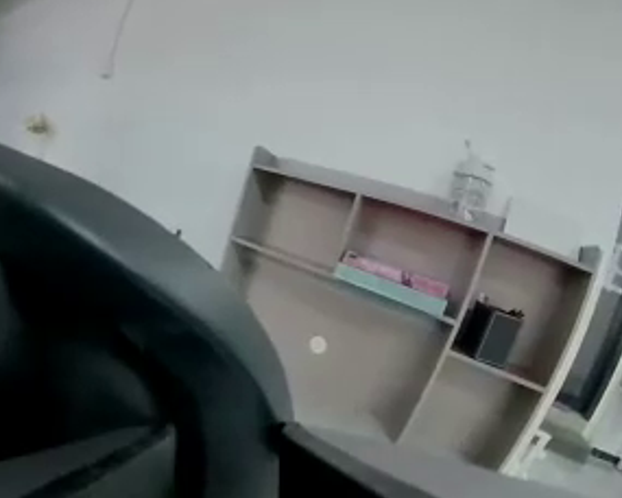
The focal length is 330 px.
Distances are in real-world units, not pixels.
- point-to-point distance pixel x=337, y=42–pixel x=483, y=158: 54.3 cm
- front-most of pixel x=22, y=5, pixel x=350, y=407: pixel x=350, y=407
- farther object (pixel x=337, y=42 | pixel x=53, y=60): pixel x=53, y=60
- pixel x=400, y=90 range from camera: 89.6 cm
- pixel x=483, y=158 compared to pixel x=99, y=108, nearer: pixel x=483, y=158
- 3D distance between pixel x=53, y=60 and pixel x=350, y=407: 232.2 cm
